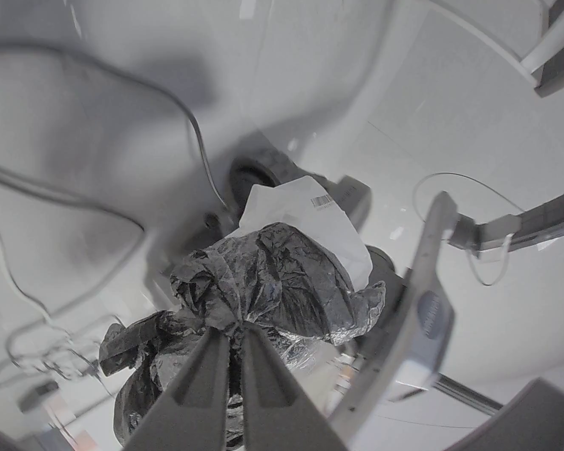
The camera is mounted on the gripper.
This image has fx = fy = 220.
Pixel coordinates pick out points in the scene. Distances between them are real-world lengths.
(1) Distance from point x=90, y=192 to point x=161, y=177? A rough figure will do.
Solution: Approximately 9 cm.
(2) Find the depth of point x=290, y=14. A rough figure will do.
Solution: Somewhere near 20 cm.
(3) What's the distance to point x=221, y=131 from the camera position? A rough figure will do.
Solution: The camera is 27 cm from point x=221, y=131.
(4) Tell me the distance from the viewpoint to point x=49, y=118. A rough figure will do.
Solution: It's roughly 9 cm from the lens.
